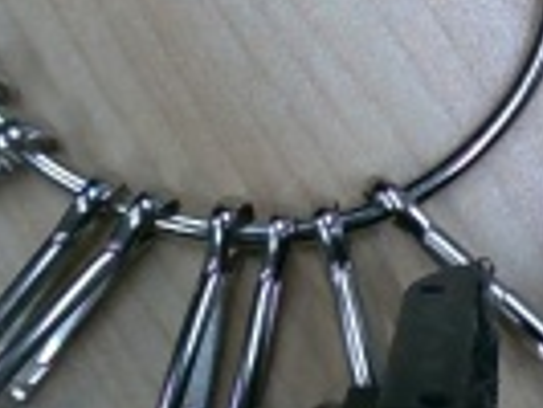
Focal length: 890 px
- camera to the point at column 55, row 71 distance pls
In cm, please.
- 13.3 centimetres
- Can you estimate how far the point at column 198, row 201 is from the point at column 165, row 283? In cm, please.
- 1.2 centimetres
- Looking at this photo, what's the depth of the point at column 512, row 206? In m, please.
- 0.124 metres
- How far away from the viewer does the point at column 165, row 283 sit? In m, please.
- 0.130 metres
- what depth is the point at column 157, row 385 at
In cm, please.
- 13.0 centimetres
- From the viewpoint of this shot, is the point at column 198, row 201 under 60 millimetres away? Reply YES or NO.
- NO
